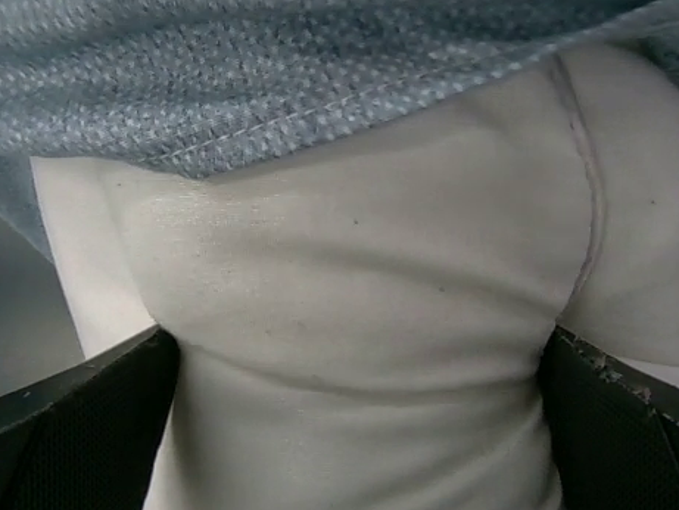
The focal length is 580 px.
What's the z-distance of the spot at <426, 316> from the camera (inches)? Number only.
4.7
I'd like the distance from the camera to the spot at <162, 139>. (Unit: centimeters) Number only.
11.2
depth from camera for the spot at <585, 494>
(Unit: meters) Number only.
0.119
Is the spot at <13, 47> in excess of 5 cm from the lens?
Yes.
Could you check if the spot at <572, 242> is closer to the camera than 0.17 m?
Yes.
